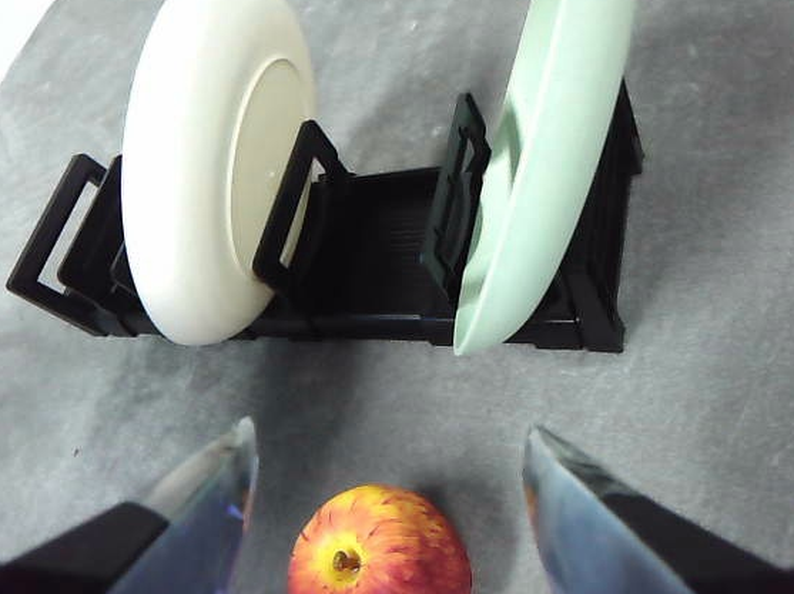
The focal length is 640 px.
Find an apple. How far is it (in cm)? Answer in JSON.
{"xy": [377, 551], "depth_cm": 24.9}
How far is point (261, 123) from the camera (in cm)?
31.3
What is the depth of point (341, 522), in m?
0.264
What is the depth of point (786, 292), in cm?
28.5
